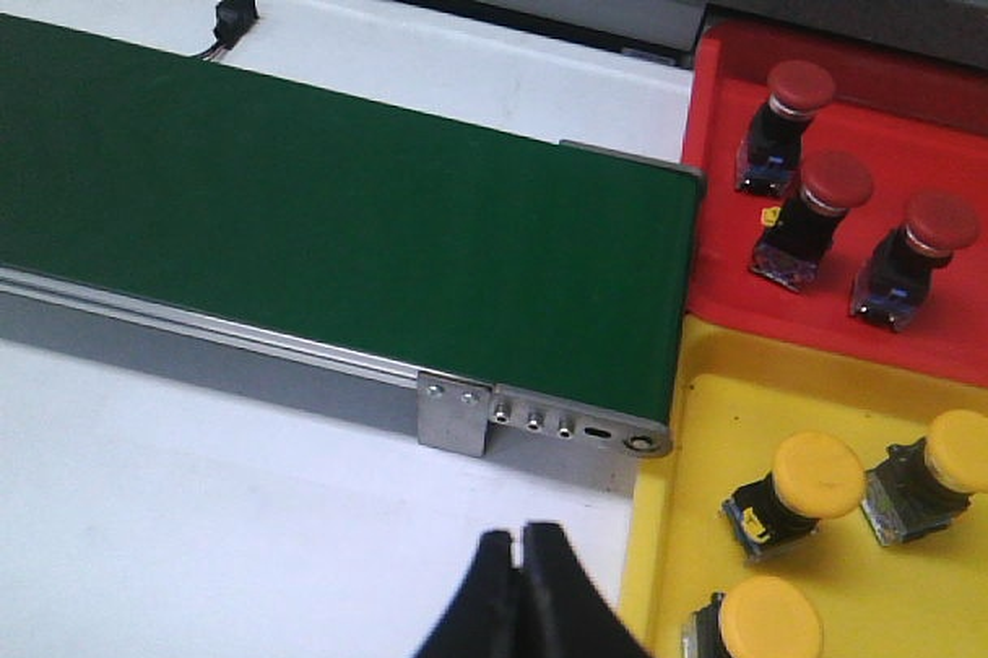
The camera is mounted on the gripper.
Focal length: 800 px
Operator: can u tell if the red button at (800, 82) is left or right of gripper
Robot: right
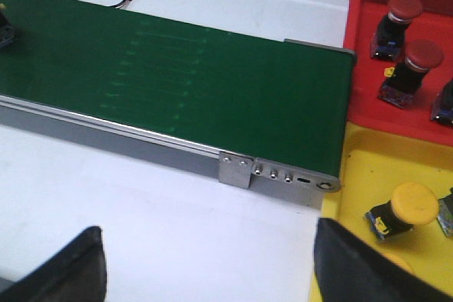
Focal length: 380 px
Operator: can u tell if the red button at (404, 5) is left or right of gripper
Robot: right
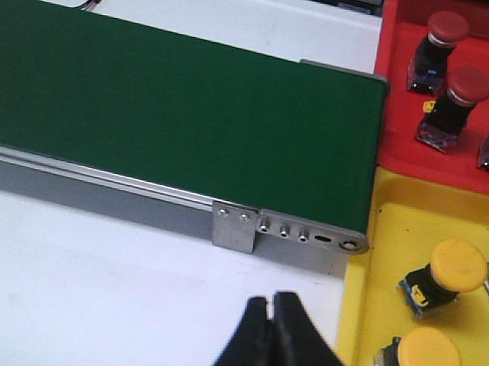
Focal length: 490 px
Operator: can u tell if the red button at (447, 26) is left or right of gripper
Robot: right
